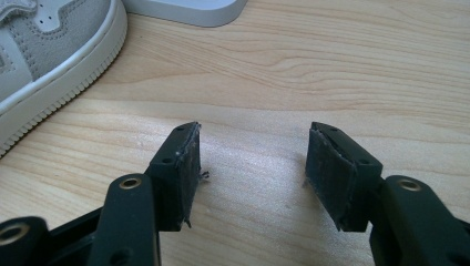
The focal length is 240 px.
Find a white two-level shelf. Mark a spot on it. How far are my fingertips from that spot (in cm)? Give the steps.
Where the fingertips would meet: at (253, 146), depth: about 11.2 cm
White two-level shelf: at (188, 11), depth: about 15.5 cm
Ahead = object depth - fingertip depth = 15.5 - 11.2 = 4.3 cm
Right of the fingertips: about -3.8 cm
Down from the fingertips: about -8.5 cm
Total distance = sqrt(ahead^2 + right^2 + down^2) = sqrt(4.3^2 + (-3.8)^2 + (-8.5)^2) = 10.3 cm
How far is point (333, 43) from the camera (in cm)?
14.9
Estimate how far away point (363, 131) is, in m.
0.12
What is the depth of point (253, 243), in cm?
9.4
